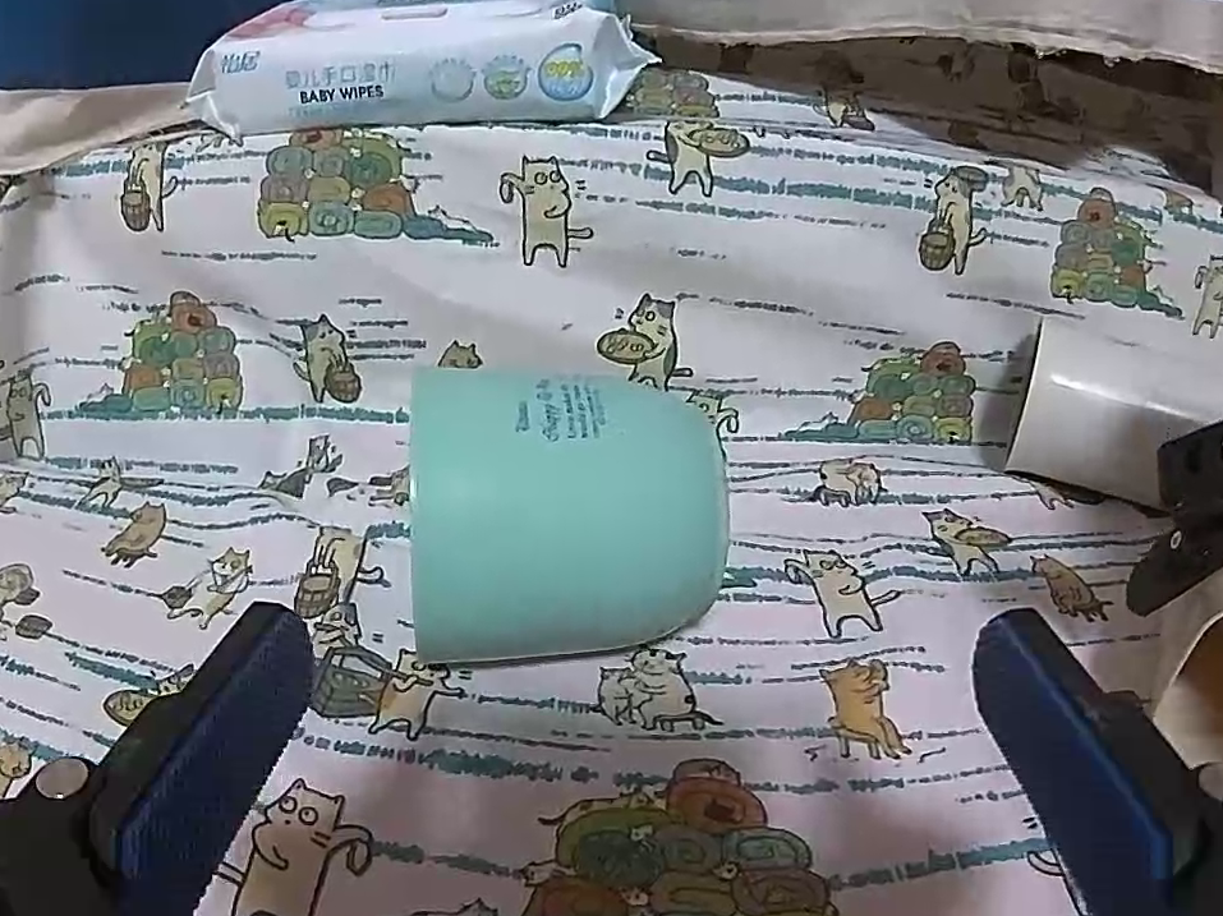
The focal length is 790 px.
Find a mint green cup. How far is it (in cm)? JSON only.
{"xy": [566, 524], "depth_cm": 20.3}
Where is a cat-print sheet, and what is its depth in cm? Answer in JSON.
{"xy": [716, 905], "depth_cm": 16.0}
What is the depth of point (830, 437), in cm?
40.0
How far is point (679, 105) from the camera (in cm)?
42.1
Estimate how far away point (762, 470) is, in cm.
36.6
